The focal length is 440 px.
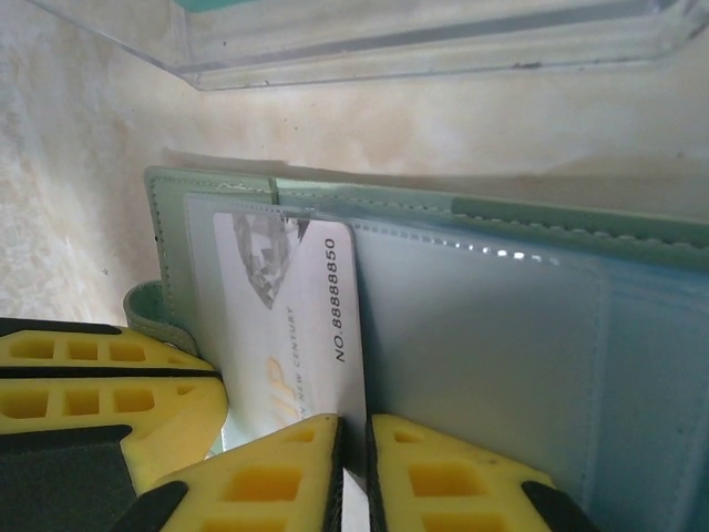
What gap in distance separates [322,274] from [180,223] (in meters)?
0.060

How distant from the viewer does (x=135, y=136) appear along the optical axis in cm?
14.4

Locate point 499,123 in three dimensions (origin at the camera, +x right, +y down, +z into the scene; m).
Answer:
(0.022, -0.023, 0.067)

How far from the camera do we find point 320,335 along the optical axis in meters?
0.094

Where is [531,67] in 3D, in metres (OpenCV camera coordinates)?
(0.025, -0.029, 0.061)

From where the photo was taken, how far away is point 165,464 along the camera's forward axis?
0.357ft

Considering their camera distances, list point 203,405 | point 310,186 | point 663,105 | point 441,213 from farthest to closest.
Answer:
point 203,405 → point 310,186 → point 441,213 → point 663,105

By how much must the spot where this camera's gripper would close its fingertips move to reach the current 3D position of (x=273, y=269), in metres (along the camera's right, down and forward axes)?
(-0.019, -0.036, 0.008)

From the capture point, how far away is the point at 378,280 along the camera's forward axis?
8.1 centimetres

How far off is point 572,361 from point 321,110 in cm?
6.5

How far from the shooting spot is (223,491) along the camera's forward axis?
0.062m

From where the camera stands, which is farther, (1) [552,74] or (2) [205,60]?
(2) [205,60]

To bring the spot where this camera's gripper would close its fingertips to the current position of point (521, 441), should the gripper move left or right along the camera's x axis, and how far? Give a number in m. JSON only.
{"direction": "right", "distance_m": 0.026}

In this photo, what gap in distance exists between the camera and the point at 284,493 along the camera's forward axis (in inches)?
2.76

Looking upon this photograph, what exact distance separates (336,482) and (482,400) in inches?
1.07

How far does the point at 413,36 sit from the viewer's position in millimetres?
69

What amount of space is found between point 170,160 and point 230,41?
0.049 metres

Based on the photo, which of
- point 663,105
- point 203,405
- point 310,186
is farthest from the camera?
point 203,405

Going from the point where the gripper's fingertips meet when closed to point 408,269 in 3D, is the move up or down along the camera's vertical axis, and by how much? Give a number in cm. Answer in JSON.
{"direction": "up", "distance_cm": 3.5}

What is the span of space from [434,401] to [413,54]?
0.060 metres

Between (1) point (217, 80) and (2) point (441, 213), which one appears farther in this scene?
(1) point (217, 80)

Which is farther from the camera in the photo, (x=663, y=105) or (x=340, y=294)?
(x=340, y=294)

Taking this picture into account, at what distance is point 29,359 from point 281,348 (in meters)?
0.070

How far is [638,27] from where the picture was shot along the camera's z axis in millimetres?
51

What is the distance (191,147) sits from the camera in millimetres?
124

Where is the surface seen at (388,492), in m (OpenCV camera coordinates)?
(0.005, 0.031, 0.061)

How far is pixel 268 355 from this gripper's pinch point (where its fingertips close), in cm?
3.3
